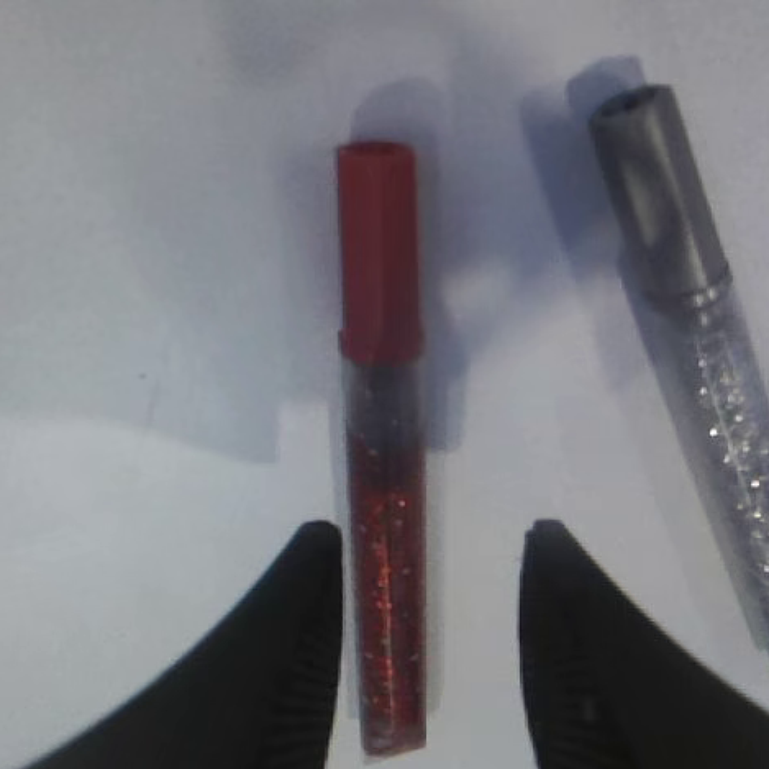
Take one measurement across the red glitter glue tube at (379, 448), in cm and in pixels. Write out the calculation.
Physical size ≈ 1.4 cm
Edge pixels: (347, 449), (425, 448)
Size in the image = √((425 − 347)² + (449 − 448)²) = 78 px
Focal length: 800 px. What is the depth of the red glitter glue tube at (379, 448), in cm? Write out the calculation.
Distance = focal length × physical size / size in the image = 800 × 1.4 / 78 = 14.4 cm
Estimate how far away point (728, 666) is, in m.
0.180
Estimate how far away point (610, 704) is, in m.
0.074
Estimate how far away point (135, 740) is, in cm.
6.8
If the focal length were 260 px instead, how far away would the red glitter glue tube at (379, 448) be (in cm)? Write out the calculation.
Distance = focal length × physical size / size in the image = 260 × 1.4 / 78 = 4.7 cm
